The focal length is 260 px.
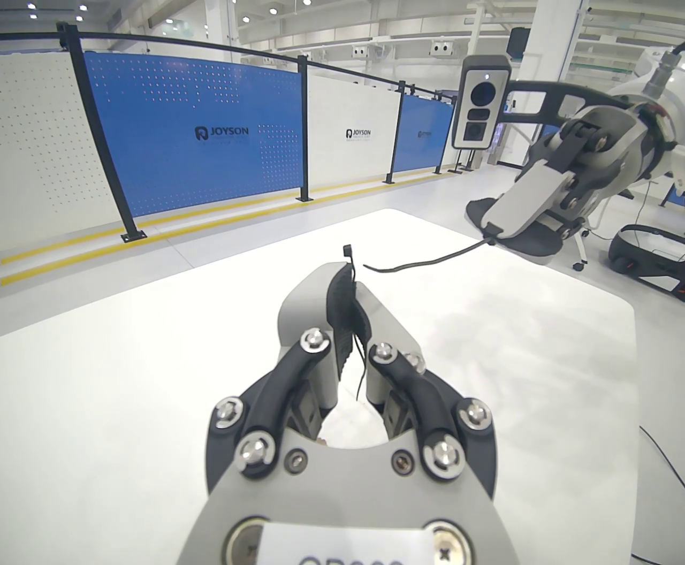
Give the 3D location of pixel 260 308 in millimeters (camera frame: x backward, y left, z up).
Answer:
(-360, 123, -37)

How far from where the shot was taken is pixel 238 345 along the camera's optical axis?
0.305 m

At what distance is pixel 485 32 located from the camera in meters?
4.057

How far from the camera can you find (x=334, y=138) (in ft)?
8.047

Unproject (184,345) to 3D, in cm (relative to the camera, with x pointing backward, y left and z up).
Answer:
(-29.6, 19.5, -7.6)

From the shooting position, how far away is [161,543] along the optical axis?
0.506ft

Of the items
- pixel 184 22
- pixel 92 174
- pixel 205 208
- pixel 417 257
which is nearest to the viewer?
pixel 417 257

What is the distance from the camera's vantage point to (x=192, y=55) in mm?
1606

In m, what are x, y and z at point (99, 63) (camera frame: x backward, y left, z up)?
(-1.158, 1.276, 1.117)

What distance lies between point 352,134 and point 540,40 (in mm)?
3168

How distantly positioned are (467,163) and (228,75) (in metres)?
3.677

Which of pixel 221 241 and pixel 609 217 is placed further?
pixel 609 217

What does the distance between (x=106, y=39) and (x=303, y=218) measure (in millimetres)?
1602

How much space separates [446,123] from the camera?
346.7cm

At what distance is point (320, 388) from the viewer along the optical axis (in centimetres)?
9.2

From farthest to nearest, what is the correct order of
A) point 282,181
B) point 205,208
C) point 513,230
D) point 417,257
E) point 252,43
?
point 252,43, point 282,181, point 205,208, point 417,257, point 513,230

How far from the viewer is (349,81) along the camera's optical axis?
2.392 meters

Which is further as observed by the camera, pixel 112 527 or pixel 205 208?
pixel 205 208

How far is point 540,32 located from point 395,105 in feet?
8.363

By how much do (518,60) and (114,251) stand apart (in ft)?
18.359

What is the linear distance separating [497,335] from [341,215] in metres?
2.087

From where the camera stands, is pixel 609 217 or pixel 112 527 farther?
pixel 609 217

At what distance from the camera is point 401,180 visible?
3.482 meters
